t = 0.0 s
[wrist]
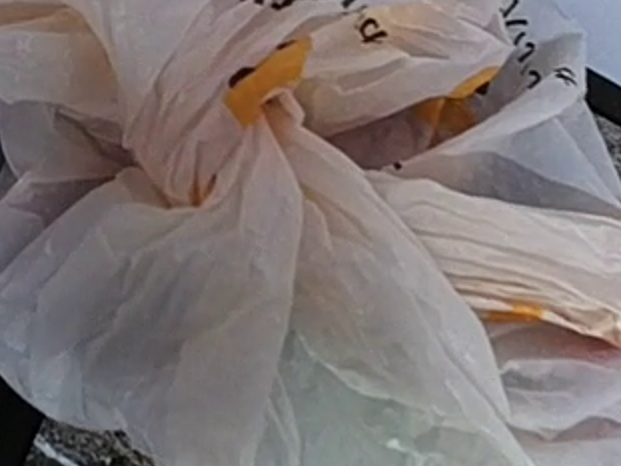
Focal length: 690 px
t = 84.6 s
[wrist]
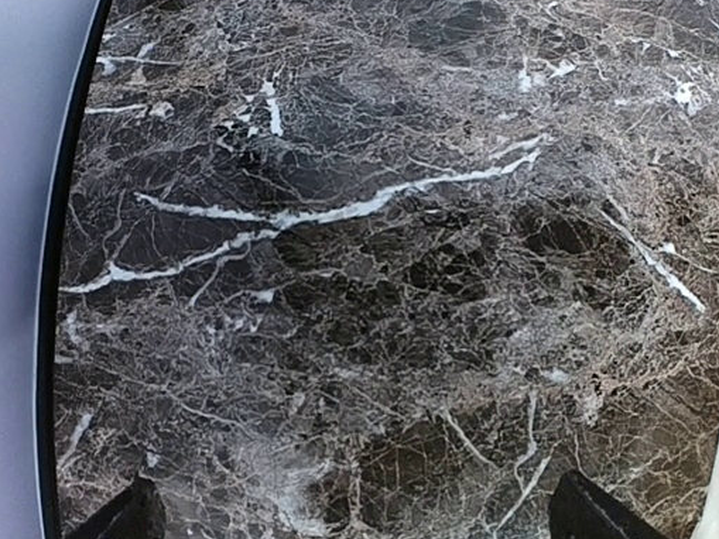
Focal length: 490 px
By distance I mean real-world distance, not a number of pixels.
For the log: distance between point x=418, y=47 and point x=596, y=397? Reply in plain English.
approx 220mm
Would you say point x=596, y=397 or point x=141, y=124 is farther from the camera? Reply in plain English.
It would be point x=141, y=124.
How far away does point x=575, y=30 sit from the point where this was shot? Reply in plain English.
267mm or so.
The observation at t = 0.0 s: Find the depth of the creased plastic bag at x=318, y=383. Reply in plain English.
Its depth is about 136mm.
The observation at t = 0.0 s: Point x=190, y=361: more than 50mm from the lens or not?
Yes
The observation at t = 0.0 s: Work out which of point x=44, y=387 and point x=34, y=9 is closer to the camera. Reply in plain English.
Pretty sure it's point x=34, y=9.
